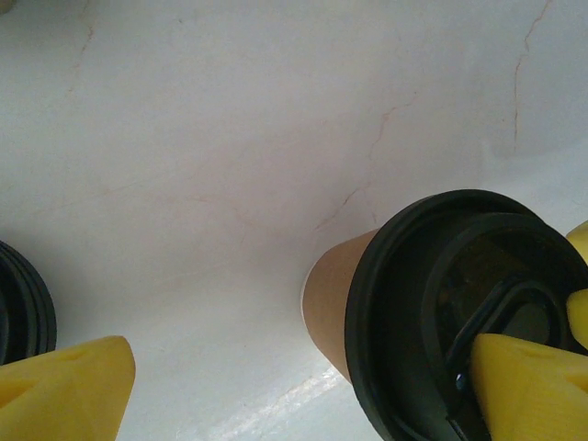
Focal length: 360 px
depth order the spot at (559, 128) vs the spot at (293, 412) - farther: The spot at (559, 128)
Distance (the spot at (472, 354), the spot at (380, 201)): 0.127 m
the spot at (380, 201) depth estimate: 0.211 m
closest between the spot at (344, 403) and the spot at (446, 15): The spot at (344, 403)
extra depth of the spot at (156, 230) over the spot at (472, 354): 0.080 m
